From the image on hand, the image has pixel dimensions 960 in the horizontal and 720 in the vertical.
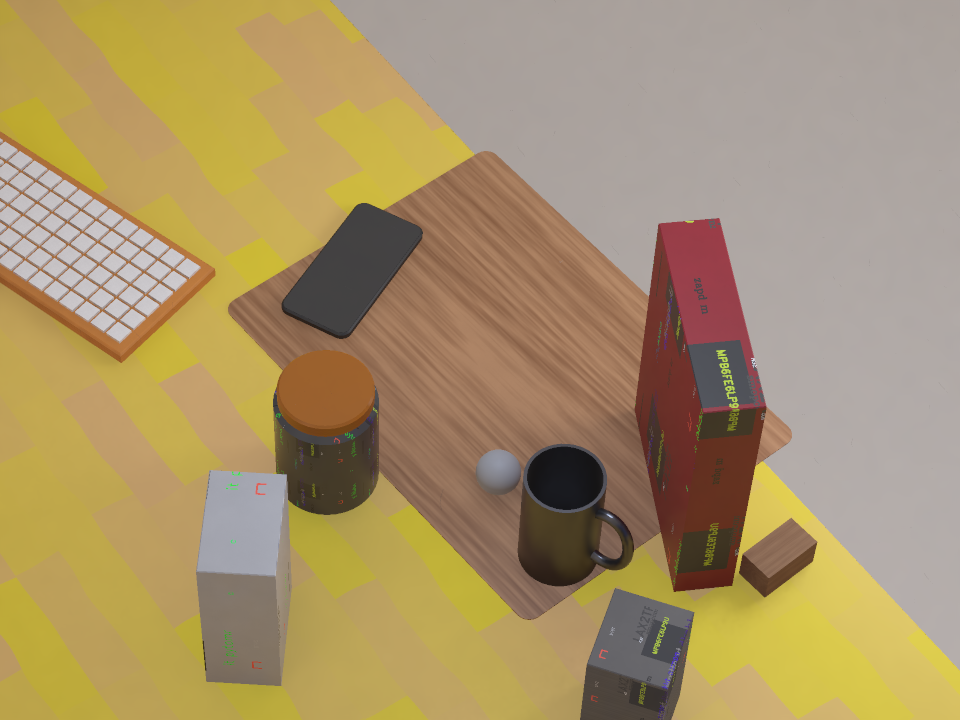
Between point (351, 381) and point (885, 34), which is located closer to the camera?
point (351, 381)

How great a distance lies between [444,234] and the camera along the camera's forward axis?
260.0 cm

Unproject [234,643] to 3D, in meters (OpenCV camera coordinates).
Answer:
(-0.200, 0.231, 2.251)

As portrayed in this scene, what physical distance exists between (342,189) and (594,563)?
0.481m

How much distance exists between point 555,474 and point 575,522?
0.071 metres

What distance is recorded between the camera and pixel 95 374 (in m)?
2.491

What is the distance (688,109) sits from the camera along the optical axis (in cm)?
351.9

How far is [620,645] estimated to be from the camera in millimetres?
2183

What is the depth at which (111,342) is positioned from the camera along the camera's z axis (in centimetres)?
249.6

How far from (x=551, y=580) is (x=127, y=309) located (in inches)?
18.61

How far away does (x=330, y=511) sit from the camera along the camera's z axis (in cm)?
239.5

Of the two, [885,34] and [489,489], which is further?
[885,34]

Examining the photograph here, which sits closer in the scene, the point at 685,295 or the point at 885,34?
the point at 685,295

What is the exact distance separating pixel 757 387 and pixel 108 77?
84.2 centimetres

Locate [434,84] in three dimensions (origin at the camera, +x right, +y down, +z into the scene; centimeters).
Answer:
(-5.8, -35.1, 353.2)

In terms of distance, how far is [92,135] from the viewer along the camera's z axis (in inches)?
104.81

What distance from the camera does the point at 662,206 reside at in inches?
134.67
